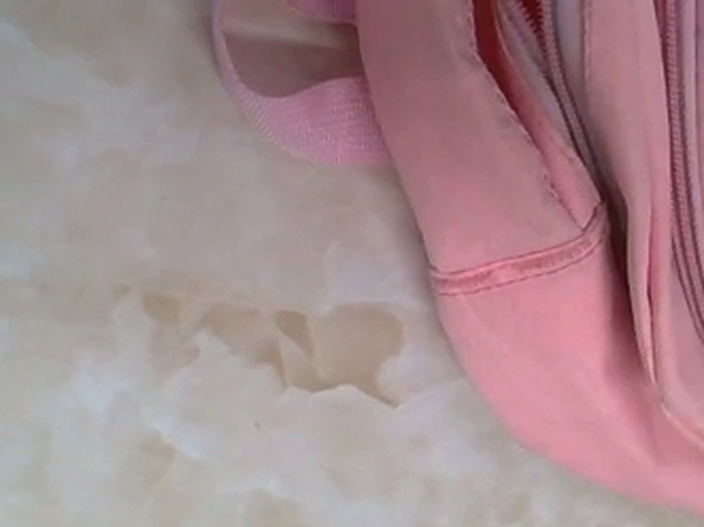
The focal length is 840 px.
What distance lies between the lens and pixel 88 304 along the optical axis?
0.690ft

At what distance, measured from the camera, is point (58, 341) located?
0.683 feet

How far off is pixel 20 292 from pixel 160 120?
0.178 ft

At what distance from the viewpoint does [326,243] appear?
236 millimetres

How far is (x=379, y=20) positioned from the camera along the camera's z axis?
8.06 inches

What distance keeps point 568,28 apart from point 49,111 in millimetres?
126

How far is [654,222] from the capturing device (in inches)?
8.05

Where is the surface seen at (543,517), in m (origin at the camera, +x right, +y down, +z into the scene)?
(0.061, 0.080, 0.274)

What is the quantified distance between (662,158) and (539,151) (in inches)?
1.20

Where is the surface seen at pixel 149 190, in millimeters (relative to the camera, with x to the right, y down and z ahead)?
(-52, -19, 214)

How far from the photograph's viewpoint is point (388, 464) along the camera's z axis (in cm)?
24.9

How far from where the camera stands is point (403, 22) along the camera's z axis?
0.197 metres

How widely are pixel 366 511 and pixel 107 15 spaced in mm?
154

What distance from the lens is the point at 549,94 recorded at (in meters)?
0.193

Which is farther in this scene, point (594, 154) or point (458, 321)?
point (458, 321)

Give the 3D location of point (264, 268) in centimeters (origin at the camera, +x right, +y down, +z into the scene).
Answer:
(-2.4, 0.1, 22.9)

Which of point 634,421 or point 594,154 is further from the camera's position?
point 634,421

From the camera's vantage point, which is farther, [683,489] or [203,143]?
[683,489]

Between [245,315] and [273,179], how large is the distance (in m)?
0.037

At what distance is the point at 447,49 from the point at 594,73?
34mm

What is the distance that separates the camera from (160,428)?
220mm
